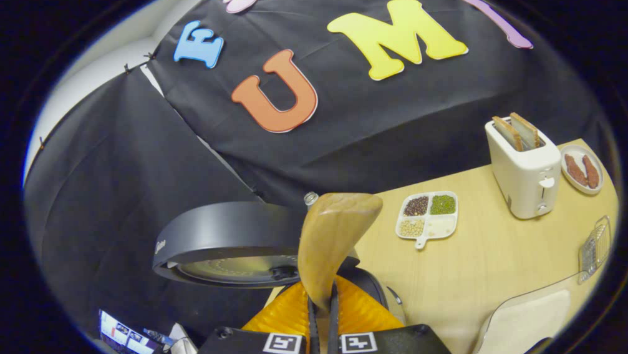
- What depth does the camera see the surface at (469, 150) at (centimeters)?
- 50.9 cm.
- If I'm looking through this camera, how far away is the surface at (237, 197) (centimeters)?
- 85.6 cm.
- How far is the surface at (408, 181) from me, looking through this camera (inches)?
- 26.0 in.
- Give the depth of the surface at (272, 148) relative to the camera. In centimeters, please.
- 76.4 cm.
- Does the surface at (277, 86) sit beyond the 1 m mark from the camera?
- No.
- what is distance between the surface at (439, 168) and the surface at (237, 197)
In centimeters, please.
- 82.5 cm.
